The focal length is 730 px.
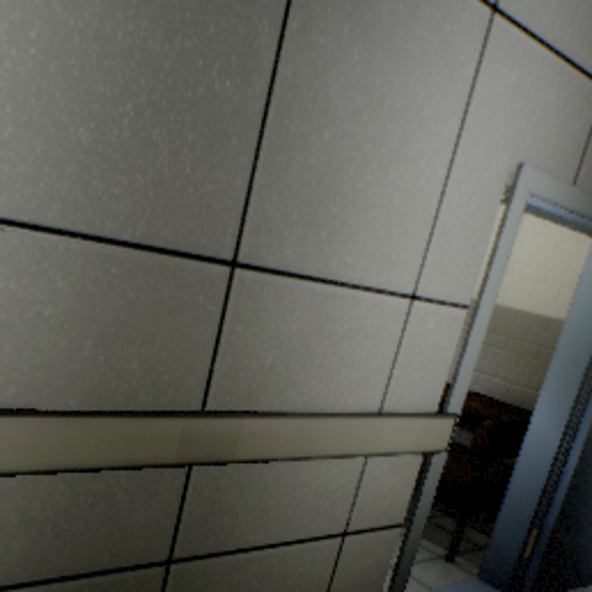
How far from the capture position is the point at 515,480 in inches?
168

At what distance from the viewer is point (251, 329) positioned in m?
2.37

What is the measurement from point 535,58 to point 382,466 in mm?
1662

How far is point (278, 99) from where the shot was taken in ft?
7.45

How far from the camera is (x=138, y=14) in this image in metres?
1.92

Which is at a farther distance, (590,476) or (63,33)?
(590,476)

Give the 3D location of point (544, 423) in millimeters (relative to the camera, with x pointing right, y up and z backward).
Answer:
(1389, -749, -4219)

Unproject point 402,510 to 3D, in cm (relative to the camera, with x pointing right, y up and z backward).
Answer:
(48, -98, -323)

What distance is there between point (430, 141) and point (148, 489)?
5.12 ft

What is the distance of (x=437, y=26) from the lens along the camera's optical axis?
2.68 meters

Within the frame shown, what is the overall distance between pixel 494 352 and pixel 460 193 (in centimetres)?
275

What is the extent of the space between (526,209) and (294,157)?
1.59 meters

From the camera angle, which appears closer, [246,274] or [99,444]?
[99,444]

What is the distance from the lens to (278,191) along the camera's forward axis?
7.68 feet

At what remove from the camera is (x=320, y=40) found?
2339 millimetres

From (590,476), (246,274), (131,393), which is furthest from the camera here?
(590,476)

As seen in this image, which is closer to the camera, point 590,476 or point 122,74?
point 122,74

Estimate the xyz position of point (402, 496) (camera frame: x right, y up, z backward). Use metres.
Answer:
(0.47, -0.91, -3.21)

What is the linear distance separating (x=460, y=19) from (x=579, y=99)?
2.98ft

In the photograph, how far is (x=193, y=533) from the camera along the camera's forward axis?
7.78ft

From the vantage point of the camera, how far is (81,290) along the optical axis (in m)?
1.92

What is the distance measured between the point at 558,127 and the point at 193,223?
187cm

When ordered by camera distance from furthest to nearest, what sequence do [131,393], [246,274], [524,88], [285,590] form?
[524,88] → [285,590] → [246,274] → [131,393]
